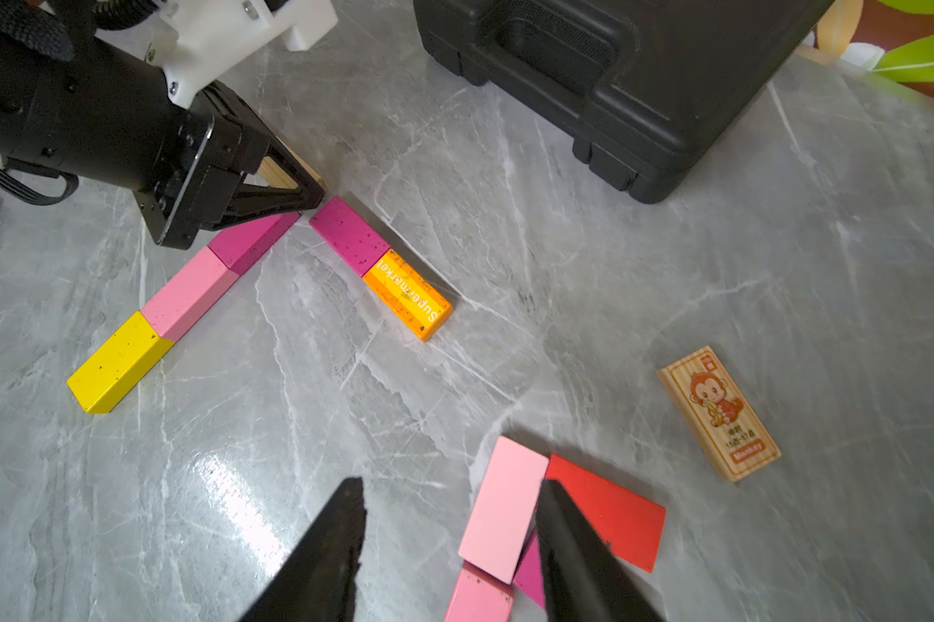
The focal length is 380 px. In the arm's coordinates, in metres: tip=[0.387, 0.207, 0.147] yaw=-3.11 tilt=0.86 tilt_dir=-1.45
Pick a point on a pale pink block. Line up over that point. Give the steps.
Pale pink block: pixel (502, 505)
Going straight down, the gripper lands at: (475, 472)
Offset right in the image ~ 0.015 m
Offset up in the image ~ -0.013 m
Image right, in the arm's axes = (cos(yaw), sin(yaw)) = (cos(-3.11), sin(-3.11)) = (-1.000, -0.032)
Image up, in the arm's axes = (-sin(yaw), cos(yaw)) = (0.032, -1.000)
Move = offset right * image right + offset up * image up = 0.015 * (-1.000, -0.032) + (-0.013) * (0.032, -1.000) = (-0.015, 0.013) m
Goal = tip + move = (0.387, 0.207) + (-0.015, 0.013) = (0.372, 0.220) m
Distance to move = sqrt((-0.015)**2 + 0.013**2) = 0.01985 m
Lined up already (within 0.02 m)? 0.01985 < 0.02, so yes
